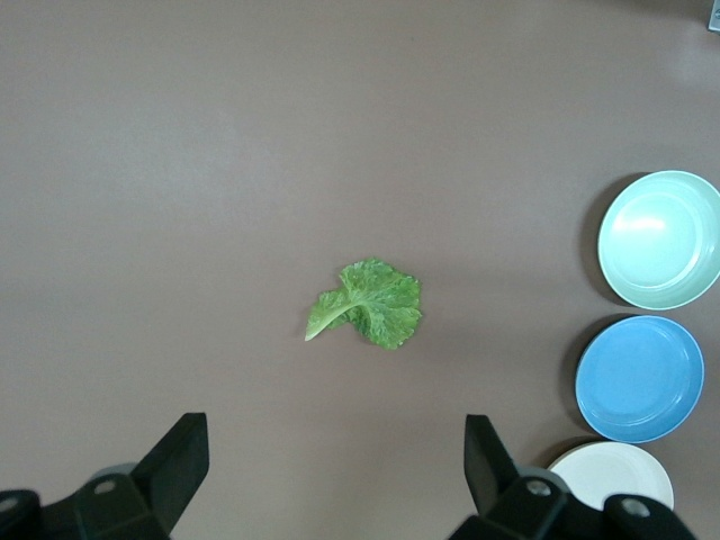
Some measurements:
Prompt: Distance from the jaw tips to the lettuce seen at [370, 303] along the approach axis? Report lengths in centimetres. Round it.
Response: The lettuce seen at [370, 303]: 44 cm.

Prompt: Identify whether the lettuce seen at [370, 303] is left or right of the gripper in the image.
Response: Pretty sure it's right.

